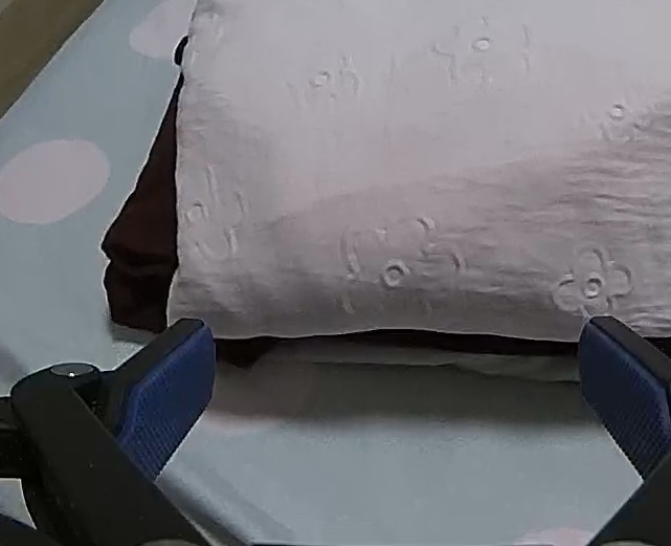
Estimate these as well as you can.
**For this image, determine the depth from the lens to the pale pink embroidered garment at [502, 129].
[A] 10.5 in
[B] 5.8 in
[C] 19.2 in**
A

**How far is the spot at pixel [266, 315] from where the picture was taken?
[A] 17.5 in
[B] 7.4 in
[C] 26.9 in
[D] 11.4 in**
D

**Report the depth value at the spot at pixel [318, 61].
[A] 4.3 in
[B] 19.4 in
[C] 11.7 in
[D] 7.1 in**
C

